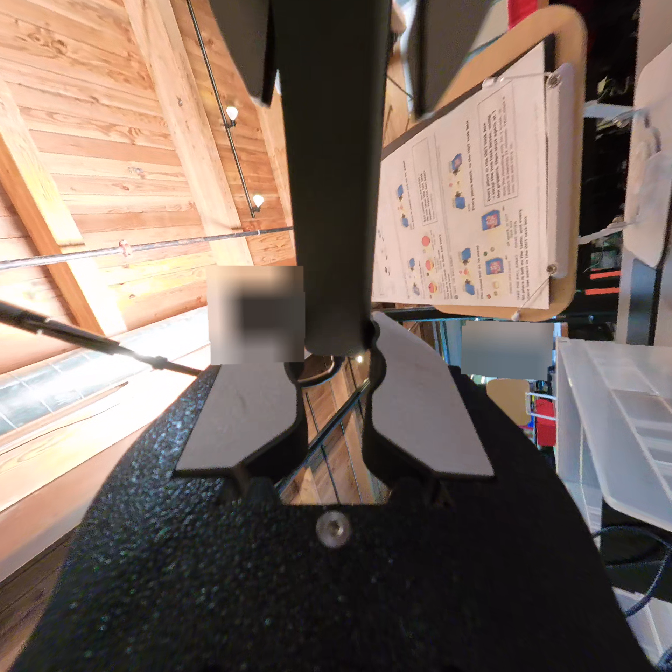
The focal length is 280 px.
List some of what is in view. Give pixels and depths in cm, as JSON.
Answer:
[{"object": "printed sheet", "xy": [462, 203], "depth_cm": 42.1}]

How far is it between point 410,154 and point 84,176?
263.5 cm

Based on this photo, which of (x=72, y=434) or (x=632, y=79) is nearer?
(x=632, y=79)

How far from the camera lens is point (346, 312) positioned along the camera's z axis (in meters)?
0.109

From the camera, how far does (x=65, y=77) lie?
1.967 meters

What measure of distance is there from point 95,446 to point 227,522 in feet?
7.032

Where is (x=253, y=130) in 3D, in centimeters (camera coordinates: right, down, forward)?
(-97.8, -243.5, 334.4)

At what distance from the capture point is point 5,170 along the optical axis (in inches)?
64.28

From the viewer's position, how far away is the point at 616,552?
0.826 ft

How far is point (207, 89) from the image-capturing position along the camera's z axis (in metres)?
2.861

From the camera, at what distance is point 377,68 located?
0.068 m

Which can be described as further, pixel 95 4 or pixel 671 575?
pixel 95 4

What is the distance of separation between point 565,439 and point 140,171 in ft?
10.285

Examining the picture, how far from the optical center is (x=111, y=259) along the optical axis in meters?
2.151

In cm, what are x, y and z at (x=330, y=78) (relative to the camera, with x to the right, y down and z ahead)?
(-0.1, -6.4, 7.1)

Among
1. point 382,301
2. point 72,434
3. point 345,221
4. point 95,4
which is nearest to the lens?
point 345,221

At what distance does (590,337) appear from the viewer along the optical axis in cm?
160.8

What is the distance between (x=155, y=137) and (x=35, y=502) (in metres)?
2.747
